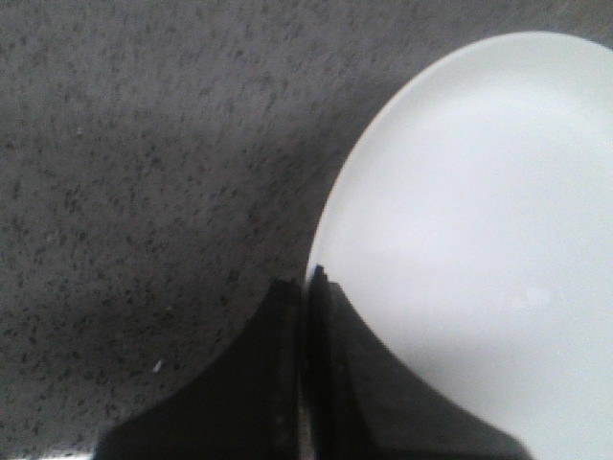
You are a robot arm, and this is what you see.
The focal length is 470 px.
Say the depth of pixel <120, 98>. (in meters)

The z-distance from the camera to pixel <120, 98> is 0.204 m.

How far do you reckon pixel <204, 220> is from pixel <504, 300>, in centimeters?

Straight-line distance, pixel <204, 220> to pixel <504, 300>: 12.5 cm.

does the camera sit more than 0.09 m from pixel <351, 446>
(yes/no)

no

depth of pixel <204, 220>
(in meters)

From where the picture was taken, pixel <204, 220> is about 0.201 m away.

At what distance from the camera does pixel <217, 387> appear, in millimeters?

Pixel <217, 387> lies at roughly 71 mm from the camera.

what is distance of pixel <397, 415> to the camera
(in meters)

From the viewpoint of this photo, pixel <397, 415> is 0.065 m away.

